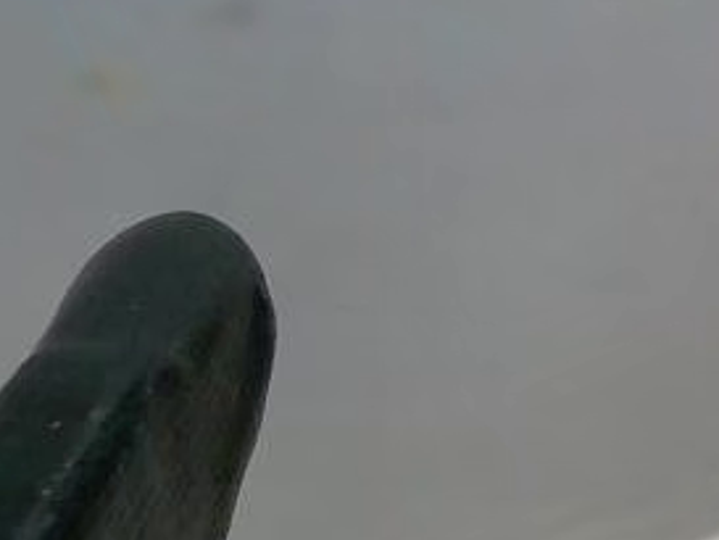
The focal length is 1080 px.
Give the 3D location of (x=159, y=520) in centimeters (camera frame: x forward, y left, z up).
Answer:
(7.6, 1.3, -1.7)

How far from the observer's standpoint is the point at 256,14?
1.855ft

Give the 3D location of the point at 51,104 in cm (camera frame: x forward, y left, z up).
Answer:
(56.0, 15.1, 8.3)

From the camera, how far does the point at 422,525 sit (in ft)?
2.722

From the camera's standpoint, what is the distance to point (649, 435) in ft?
2.852

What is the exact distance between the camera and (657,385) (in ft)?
2.753

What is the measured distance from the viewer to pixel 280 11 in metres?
0.569

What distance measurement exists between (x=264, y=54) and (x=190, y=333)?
1.678 ft

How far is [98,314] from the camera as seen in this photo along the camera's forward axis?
8.6cm

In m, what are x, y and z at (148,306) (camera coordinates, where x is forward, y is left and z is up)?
(0.086, 0.016, -0.003)

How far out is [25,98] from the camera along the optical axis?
555 millimetres

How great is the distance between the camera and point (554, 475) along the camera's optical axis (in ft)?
2.801

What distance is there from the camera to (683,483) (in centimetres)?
92.3
